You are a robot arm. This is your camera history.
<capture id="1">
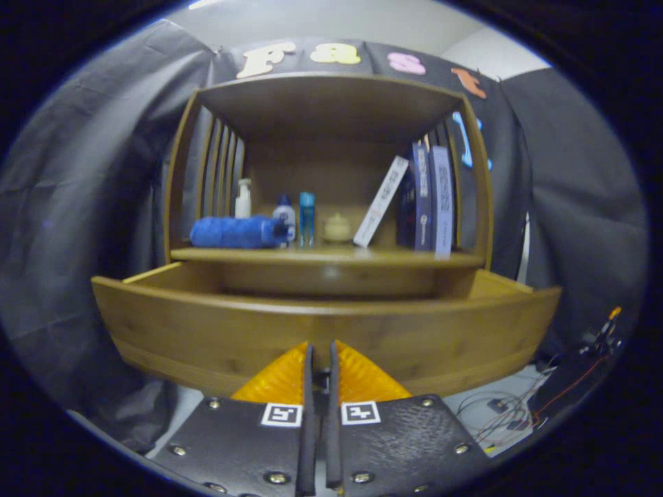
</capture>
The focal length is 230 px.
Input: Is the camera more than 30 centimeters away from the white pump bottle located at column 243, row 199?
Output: Yes
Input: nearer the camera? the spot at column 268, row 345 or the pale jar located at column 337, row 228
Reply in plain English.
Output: The spot at column 268, row 345, it seems.
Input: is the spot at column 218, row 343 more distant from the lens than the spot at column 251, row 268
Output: No
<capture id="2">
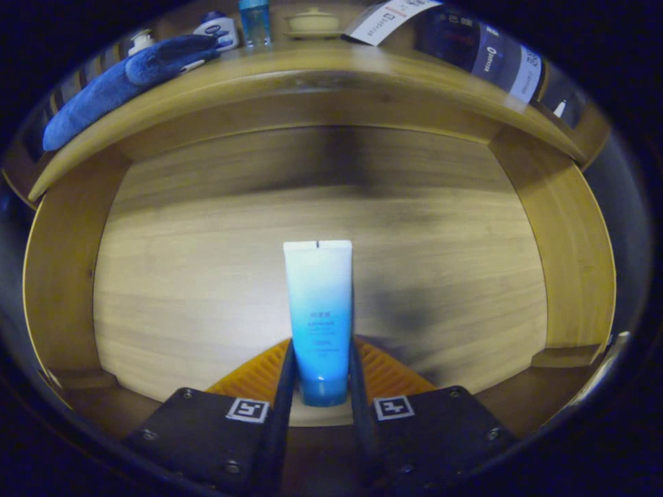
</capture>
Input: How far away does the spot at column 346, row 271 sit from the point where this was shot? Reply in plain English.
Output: I'd say 11.7 centimeters.
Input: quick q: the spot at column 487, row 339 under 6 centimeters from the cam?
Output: No
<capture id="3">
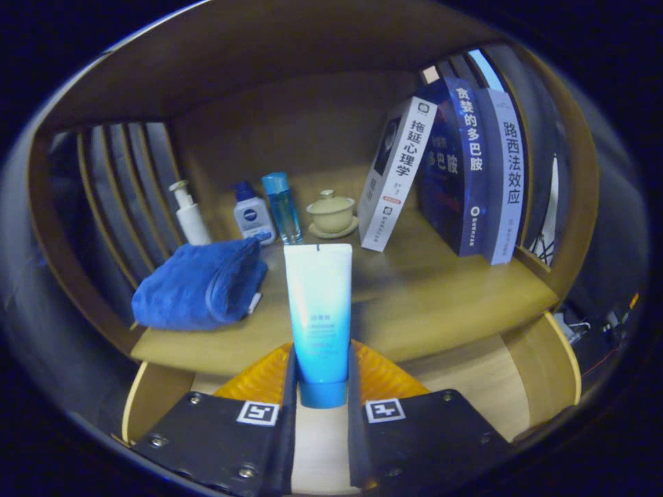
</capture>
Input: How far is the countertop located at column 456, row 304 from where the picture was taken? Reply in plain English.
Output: Around 19.5 centimeters.
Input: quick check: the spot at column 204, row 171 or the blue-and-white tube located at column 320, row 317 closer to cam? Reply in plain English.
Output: The nearer one is the blue-and-white tube located at column 320, row 317.
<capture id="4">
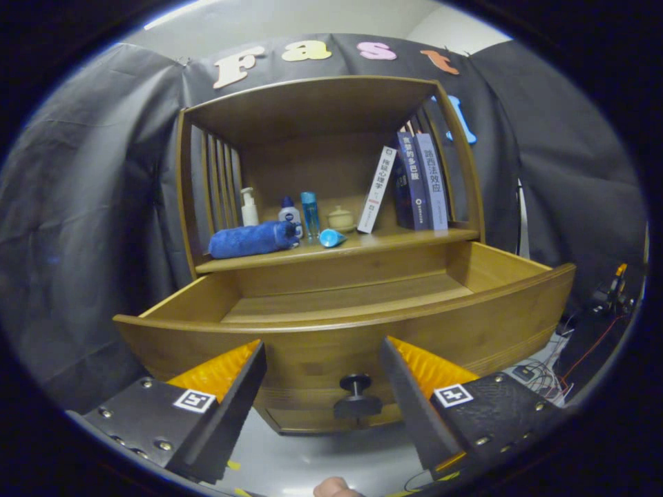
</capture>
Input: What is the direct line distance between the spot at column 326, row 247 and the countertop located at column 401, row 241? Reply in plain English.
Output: About 13.4 centimeters.
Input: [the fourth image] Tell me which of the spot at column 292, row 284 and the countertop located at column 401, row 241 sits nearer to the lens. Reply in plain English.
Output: The countertop located at column 401, row 241, by the look of it.
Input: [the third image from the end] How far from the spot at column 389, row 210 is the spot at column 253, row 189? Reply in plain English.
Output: Straight line: 10.9 centimeters.
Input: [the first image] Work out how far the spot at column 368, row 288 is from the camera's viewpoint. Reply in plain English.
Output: The camera is 42.6 centimeters from the spot at column 368, row 288.
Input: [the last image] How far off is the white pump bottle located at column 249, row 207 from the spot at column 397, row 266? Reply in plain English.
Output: My estimate is 44.2 centimeters.
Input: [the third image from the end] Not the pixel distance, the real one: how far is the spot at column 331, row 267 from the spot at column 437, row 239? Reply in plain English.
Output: That's roughly 9.8 centimeters.
